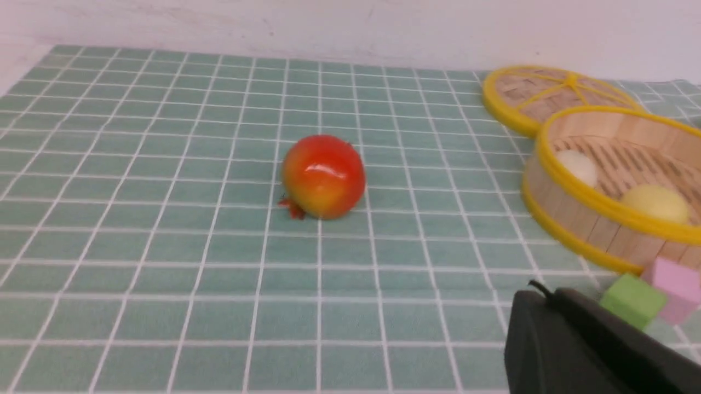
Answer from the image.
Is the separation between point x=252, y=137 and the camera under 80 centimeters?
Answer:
Yep
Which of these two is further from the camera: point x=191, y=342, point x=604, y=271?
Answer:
Point x=604, y=271 sits farther back.
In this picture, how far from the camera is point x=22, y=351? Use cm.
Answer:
About 33.3 centimeters.
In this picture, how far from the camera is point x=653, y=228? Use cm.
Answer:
Close to 41.3 centimeters.
